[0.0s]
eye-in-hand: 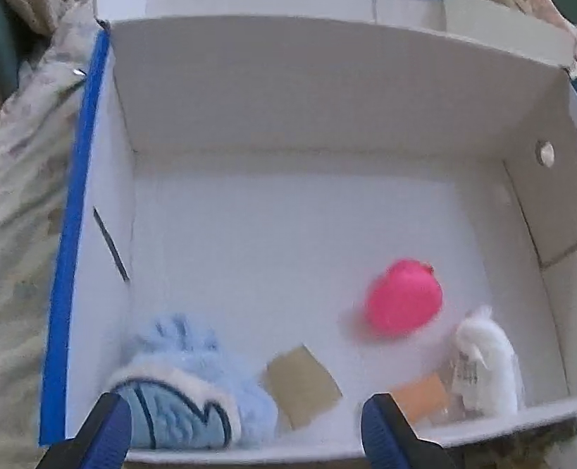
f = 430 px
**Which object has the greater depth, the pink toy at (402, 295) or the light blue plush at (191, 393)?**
the pink toy

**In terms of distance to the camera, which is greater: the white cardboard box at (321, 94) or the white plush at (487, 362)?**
the white cardboard box

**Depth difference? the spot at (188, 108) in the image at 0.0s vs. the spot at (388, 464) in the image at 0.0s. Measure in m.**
0.198 meters

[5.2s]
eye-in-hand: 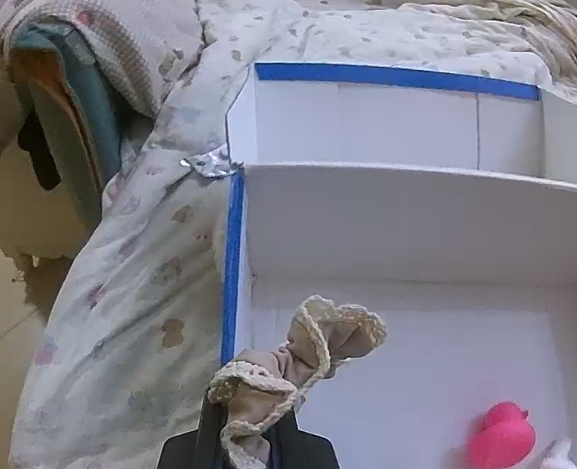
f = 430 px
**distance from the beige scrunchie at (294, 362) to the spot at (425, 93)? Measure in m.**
0.419 meters

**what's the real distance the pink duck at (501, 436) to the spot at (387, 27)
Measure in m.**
0.886 meters

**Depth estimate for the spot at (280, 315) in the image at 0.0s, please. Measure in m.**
0.272 meters

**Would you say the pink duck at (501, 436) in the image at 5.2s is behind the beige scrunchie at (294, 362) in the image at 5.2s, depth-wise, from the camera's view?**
yes

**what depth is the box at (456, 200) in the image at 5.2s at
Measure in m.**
0.264 meters

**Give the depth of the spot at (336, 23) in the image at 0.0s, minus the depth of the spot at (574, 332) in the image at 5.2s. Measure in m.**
-0.076 meters

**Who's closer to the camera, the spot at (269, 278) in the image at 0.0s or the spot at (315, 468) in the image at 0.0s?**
the spot at (315, 468) in the image at 0.0s

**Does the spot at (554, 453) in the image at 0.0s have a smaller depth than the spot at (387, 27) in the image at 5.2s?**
yes

